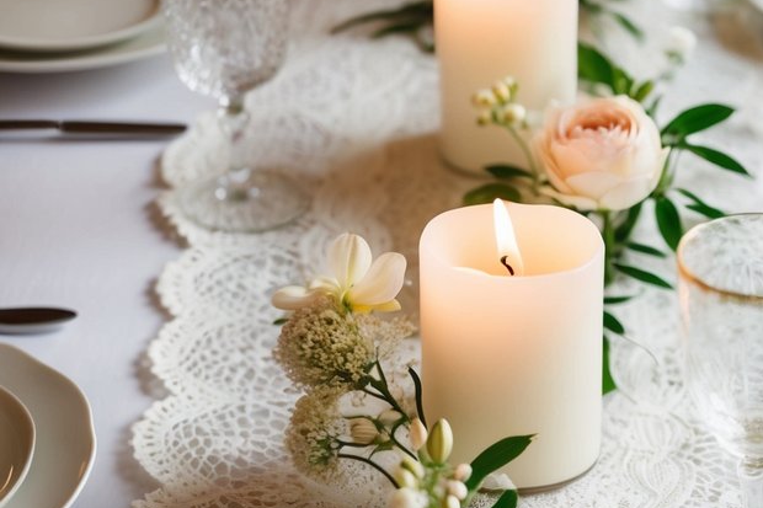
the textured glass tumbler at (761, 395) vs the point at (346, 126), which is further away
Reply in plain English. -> Looking at the textured glass tumbler at (761, 395) and the point at (346, 126), the one further back is the point at (346, 126).
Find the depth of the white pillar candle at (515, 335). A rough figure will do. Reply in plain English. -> The white pillar candle at (515, 335) has a depth from the camera of 96 cm.
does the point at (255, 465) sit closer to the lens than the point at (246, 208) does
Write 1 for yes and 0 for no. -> 1
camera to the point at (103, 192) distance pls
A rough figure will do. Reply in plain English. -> The point at (103, 192) sits 124 cm from the camera.
